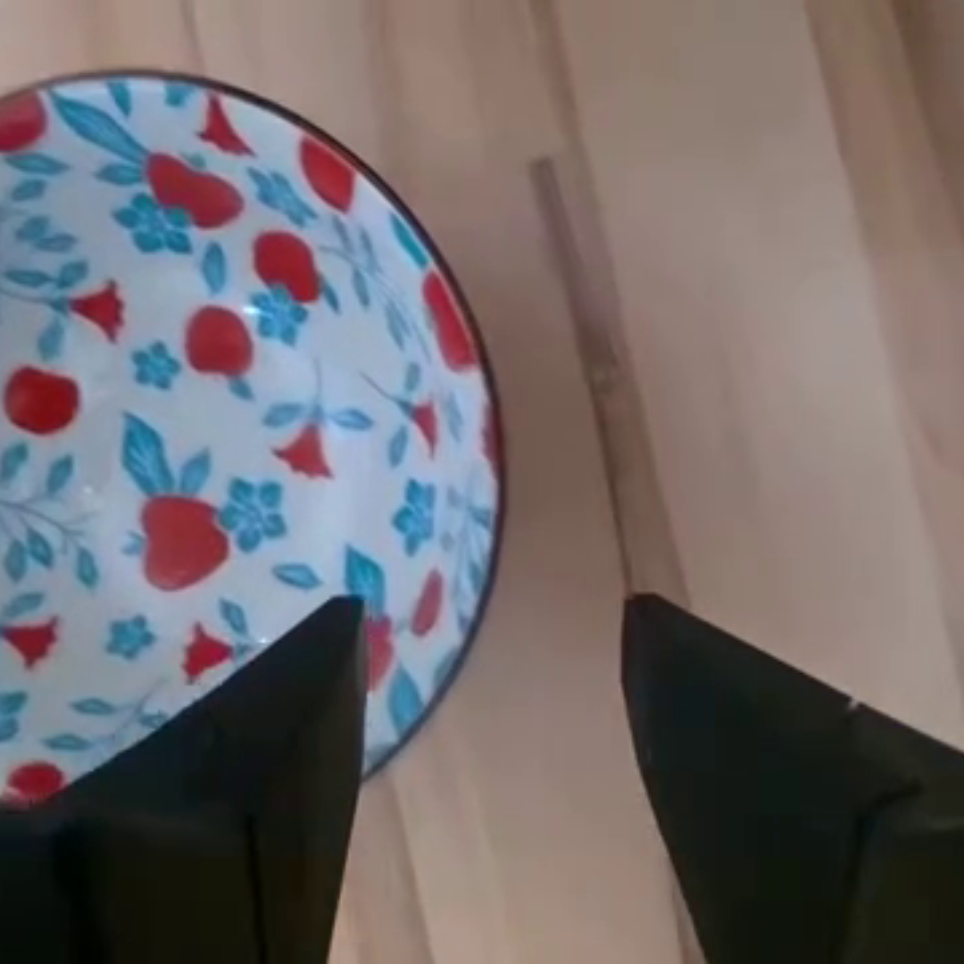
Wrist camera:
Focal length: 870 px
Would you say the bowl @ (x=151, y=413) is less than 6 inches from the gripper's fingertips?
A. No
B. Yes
B
